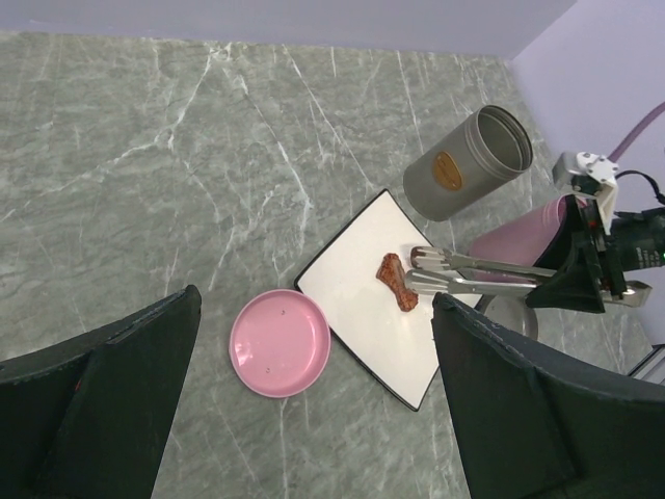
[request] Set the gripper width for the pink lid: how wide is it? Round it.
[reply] ~11 centimeters
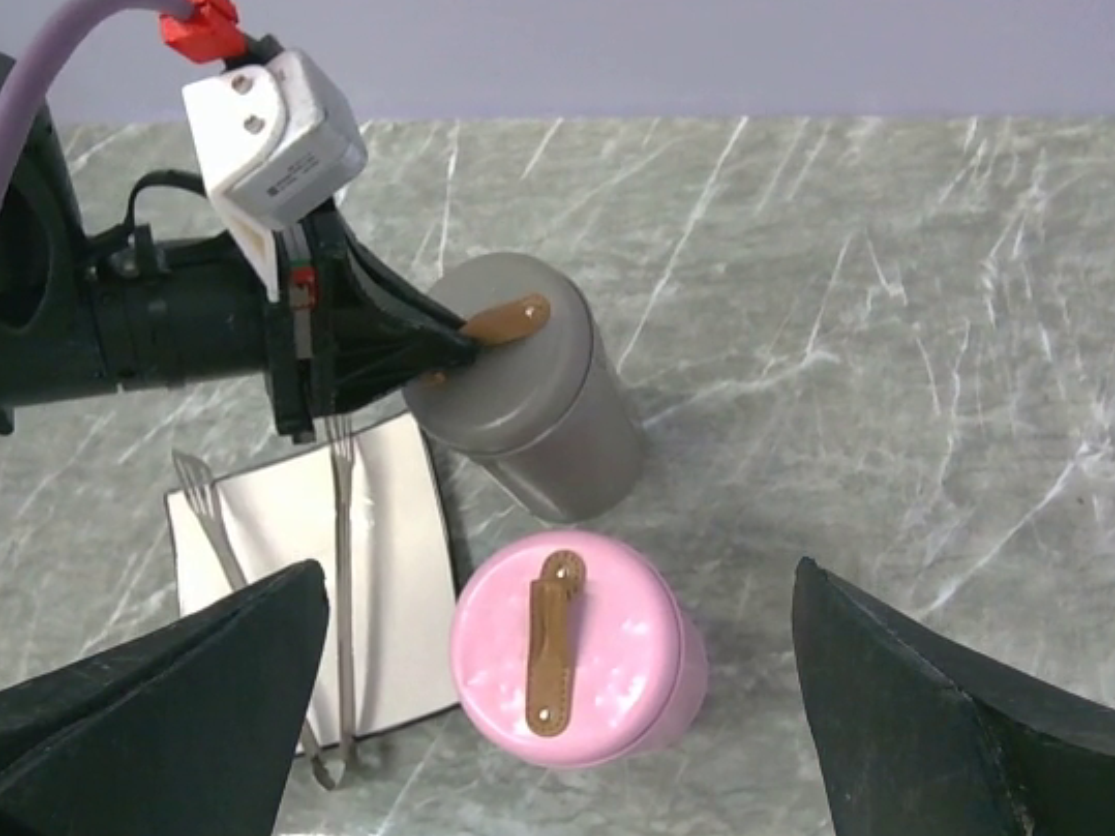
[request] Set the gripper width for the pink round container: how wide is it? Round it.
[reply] ~11 centimeters
